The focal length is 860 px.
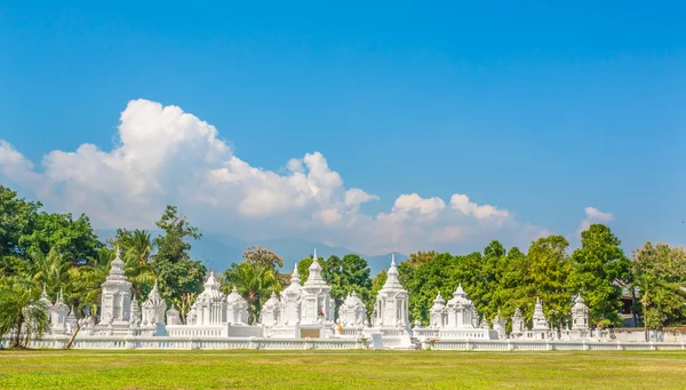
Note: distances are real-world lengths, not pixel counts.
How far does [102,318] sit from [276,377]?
4065 cm

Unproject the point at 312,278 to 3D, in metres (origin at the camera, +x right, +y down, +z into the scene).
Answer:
(-2.78, 7.66, 79.12)

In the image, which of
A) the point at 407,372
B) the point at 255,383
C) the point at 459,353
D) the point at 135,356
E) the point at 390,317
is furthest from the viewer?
the point at 390,317

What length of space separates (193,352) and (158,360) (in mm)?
9758

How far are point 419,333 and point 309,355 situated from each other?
31715 millimetres

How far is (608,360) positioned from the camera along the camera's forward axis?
44594mm

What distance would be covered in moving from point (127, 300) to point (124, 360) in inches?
1205

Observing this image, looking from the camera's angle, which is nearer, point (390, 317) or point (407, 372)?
point (407, 372)

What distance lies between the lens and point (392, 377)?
30.6 meters

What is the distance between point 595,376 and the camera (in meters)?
32.7

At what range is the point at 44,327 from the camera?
1949 inches

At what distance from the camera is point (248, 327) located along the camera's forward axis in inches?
2982

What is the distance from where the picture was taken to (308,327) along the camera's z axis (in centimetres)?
7212

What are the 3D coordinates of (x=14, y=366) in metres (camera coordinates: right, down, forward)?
(-12.71, 6.63, 33.34)

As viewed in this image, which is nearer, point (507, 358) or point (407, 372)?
point (407, 372)

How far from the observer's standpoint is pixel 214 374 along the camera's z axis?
101ft

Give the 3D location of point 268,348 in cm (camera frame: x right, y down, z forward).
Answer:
(-478, 978, 5503)

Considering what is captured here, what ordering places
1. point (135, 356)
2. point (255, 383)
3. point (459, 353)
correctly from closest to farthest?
point (255, 383) < point (135, 356) < point (459, 353)

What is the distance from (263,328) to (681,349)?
35.7 meters

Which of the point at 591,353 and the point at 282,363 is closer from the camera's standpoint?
the point at 282,363

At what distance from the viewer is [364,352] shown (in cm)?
5191

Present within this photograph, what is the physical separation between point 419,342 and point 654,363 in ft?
72.4

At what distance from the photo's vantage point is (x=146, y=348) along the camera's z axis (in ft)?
171
